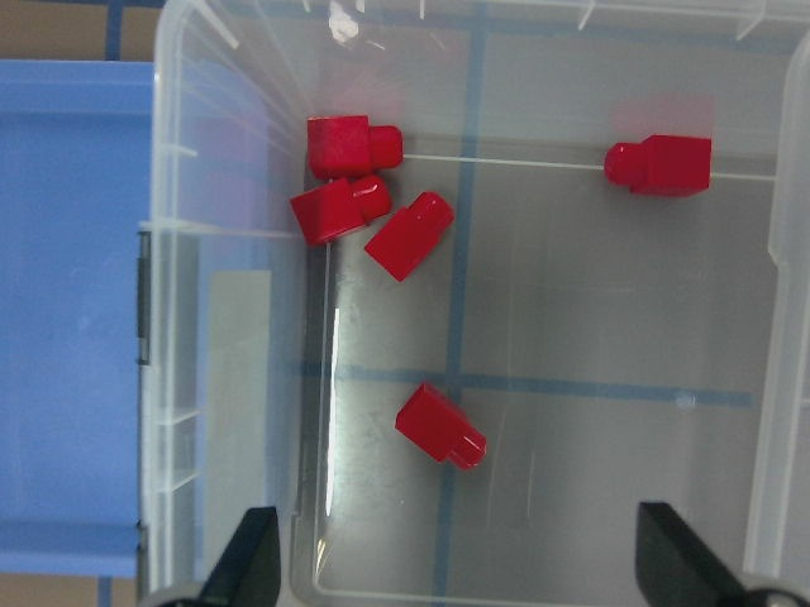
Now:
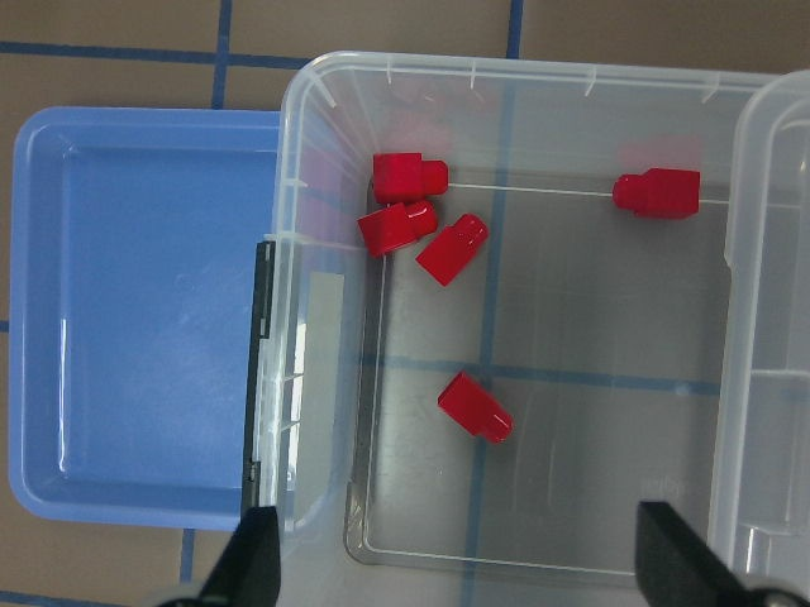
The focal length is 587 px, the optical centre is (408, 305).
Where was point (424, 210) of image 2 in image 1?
[374, 187]
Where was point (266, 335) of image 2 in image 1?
[147, 360]
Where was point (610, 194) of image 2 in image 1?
[602, 167]
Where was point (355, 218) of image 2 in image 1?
[286, 197]
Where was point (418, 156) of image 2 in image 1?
[363, 119]
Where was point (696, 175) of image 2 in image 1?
[707, 143]
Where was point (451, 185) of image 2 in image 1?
[406, 156]
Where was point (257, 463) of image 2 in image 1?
[145, 527]
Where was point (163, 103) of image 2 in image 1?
[50, 55]
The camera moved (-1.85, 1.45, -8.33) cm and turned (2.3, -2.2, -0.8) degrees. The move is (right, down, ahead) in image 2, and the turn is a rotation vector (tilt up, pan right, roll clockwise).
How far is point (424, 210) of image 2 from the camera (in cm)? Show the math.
Same point in image 1: (374, 187)
Lens distortion: small
Corrected for the turn = (374, 187) rotated by (-2.3, 2.2, 0.8) degrees = (398, 211)
Shift in x = 398 - 424 = -26 px
Pixels from centre = 398 - 408 = -10 px
Depth = (focal length * move right - pixels from centre * move ahead) / shift = (587 * (-1.85) - (-10) * (-8.33)) / (-26) = (-1085.95 - 83.3) / (-26) = -1169.25 / (-26) = 45.0 cm
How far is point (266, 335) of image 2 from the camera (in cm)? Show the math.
Same point in image 1: (147, 360)
Lens distortion: small
Corrected for the turn = (147, 360) rotated by (-2.3, 2.2, 0.8) degrees = (172, 379)
Shift in x = 172 - 266 = -94 px
Pixels from centre = 172 - 408 = -236 px
Depth = (focal length * move right - pixels from centre * move ahead) / shift = (587 * (-1.85) - (-236) * (-8.33)) / (-94) = (-1085.95 - 1965.88) / (-94) = -3051.83 / (-94) = 32.5 cm
